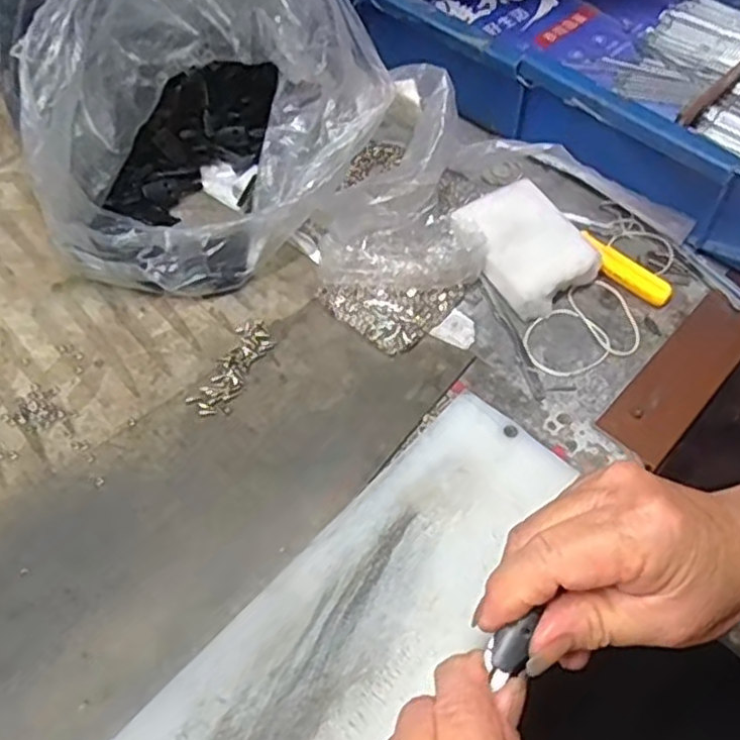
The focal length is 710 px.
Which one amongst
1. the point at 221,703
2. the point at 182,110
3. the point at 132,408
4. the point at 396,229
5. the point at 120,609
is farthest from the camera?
the point at 182,110

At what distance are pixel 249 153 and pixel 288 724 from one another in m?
0.353

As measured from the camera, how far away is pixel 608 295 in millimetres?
430

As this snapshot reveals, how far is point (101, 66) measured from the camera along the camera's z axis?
437 mm

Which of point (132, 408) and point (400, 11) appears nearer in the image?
point (132, 408)

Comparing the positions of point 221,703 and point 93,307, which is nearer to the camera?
point 221,703

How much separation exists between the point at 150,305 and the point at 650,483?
0.994 feet

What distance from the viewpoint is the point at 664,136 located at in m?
0.398

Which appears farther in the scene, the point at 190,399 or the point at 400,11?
the point at 400,11

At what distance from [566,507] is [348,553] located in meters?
0.119

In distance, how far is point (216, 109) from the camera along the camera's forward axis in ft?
1.572

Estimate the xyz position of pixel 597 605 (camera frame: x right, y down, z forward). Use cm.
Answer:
(7.9, 8.2, 24.1)

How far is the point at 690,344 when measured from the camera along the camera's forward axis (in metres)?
0.404

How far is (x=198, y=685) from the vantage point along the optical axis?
297mm

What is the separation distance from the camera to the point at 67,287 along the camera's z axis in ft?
1.415

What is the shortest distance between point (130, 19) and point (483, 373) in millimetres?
301

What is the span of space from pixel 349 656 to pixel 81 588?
0.128 m

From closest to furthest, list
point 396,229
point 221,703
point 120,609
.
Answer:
point 221,703 → point 120,609 → point 396,229

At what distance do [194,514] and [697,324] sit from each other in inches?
11.93

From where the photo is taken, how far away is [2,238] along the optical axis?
0.454 m

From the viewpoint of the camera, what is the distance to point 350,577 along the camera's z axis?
323mm

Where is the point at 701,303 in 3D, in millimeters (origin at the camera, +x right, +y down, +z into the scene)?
(201, -40, 419)

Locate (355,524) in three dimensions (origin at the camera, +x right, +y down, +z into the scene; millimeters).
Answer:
(-6, 74, 339)
